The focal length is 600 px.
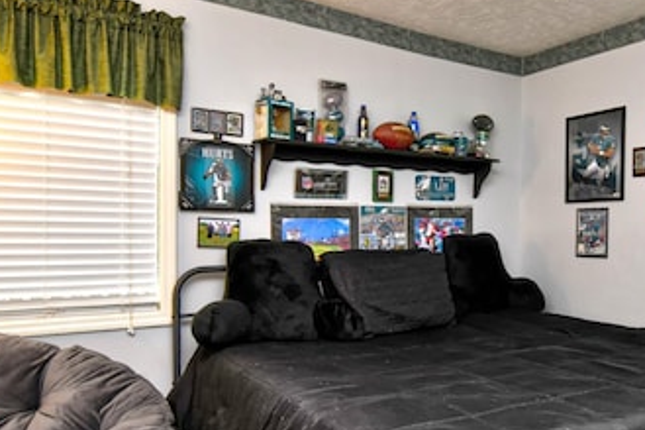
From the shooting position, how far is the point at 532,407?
168 cm

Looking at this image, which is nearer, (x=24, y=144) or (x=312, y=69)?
(x=24, y=144)

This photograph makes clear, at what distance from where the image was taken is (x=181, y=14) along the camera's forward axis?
320 centimetres

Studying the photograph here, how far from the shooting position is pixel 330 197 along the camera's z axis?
353cm

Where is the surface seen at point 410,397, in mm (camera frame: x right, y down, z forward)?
(277, 564, 1825)

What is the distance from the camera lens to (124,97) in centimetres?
304

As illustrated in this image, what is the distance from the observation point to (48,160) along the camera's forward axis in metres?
2.99

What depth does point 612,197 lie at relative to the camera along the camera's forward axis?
3.36 m

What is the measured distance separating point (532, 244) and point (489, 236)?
18.8 inches

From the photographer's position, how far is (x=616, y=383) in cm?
189

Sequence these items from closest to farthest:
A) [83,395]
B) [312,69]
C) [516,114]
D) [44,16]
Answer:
[83,395]
[44,16]
[312,69]
[516,114]

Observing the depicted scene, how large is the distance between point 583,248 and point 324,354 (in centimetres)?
194

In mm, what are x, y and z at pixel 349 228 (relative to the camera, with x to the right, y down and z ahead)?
(179, 82, 3580)

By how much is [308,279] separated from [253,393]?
902 mm

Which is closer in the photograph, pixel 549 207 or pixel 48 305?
pixel 48 305

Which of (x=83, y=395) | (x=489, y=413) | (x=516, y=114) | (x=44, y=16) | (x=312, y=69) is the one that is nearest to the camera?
(x=489, y=413)

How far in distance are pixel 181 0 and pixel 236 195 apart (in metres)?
0.99

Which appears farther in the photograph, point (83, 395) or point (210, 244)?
point (210, 244)

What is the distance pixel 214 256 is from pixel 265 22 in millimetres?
1273

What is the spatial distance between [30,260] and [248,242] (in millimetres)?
913

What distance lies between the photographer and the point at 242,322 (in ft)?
9.11

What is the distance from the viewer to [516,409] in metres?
1.67

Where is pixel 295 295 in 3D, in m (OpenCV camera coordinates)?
(-0.11, 0.38, 2.94)
